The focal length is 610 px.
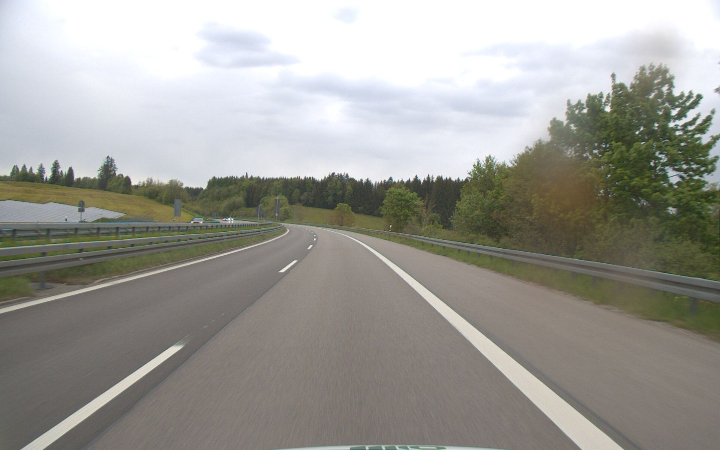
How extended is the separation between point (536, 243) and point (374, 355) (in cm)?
2906

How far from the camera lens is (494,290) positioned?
14371 mm

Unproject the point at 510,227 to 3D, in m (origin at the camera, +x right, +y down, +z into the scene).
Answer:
(10.40, 0.41, 43.52)

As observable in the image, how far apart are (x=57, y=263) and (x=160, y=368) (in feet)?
30.4

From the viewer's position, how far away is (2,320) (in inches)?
378

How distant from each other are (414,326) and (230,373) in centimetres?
365

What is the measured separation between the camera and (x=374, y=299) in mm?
12411

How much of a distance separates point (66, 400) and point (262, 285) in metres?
9.78

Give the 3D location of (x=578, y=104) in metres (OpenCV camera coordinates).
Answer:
(12.01, -6.27, 34.20)

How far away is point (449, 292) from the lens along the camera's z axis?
13987 mm

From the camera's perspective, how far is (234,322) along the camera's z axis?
936cm

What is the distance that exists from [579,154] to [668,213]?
544cm

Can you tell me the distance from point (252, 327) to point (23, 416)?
432 centimetres

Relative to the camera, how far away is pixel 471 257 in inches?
1030

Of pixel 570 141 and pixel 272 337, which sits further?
pixel 570 141

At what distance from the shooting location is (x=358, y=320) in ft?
31.6

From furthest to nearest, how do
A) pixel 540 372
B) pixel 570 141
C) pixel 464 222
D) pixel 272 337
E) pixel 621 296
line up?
pixel 464 222 → pixel 570 141 → pixel 621 296 → pixel 272 337 → pixel 540 372

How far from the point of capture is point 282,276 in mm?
17924

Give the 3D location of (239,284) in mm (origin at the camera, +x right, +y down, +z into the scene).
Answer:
(-3246, 1529, 15477)

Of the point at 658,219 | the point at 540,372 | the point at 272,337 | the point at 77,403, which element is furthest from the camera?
the point at 658,219

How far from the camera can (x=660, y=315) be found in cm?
1048

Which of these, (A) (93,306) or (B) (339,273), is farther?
(B) (339,273)
